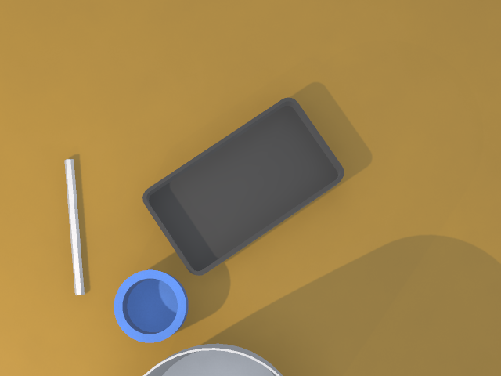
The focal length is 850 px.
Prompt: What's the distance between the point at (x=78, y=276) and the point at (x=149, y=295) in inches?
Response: 1.8

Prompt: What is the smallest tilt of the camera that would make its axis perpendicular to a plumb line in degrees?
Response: 83

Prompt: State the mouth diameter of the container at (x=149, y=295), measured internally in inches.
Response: 1.3

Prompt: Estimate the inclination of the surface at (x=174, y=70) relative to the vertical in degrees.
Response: 90

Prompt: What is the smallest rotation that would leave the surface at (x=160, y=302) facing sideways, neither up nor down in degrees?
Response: 90

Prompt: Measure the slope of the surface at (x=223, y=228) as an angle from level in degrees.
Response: 0

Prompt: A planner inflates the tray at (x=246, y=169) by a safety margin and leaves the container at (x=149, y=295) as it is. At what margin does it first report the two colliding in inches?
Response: 0.4

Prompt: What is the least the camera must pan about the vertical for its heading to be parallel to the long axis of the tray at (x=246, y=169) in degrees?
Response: 56

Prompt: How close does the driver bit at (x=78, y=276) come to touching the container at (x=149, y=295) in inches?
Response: 0.9

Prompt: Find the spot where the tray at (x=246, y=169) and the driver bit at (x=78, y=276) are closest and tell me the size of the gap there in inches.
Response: 1.7

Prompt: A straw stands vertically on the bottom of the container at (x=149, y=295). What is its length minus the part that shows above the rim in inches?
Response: 0.7

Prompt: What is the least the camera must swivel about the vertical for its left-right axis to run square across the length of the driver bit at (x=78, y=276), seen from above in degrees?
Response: 6

